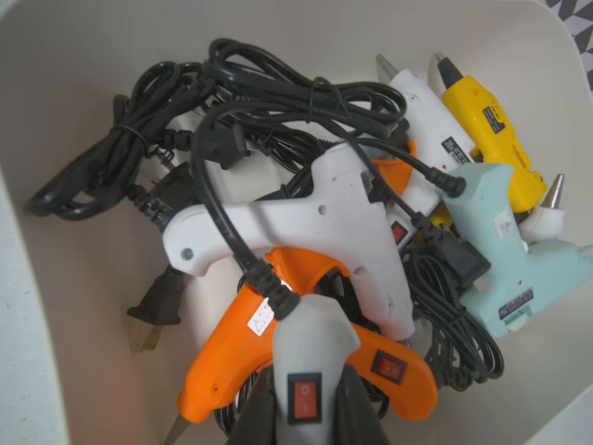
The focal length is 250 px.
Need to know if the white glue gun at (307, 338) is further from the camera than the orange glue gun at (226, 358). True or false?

False

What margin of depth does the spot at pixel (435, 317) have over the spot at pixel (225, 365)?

0.9 in

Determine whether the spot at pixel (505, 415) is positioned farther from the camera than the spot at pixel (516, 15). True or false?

False

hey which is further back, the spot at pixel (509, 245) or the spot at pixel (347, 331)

The spot at pixel (509, 245)

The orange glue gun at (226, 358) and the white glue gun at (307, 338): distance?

2.8 in

